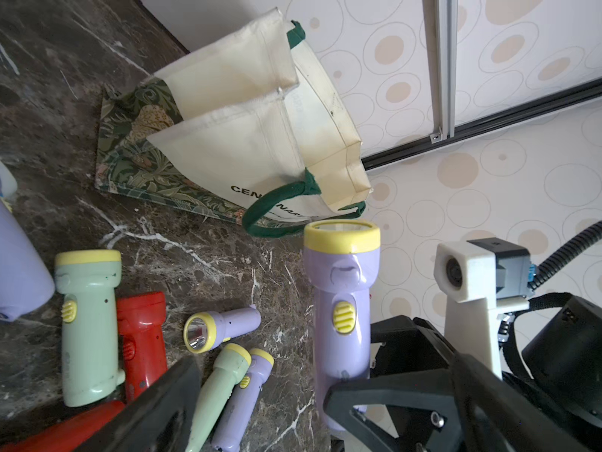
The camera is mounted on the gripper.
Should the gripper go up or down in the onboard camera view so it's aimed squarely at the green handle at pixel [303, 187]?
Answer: Move up in the image.
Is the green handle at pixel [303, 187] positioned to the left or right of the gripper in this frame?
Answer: Left, as far as I can tell.
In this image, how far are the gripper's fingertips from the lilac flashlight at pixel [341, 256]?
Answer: Something like 0.050 metres.
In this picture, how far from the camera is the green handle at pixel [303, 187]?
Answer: Roughly 0.240 metres.
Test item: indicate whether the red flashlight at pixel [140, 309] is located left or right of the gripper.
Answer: My answer: left.
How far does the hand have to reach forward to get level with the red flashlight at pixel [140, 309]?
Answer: About 0.126 metres along the axis.
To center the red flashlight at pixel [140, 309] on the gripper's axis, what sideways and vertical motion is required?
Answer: The gripper should go 0.182 metres left and 0.094 metres down.
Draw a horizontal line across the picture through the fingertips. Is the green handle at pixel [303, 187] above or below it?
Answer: The green handle at pixel [303, 187] appears above the fingertips in the picture.
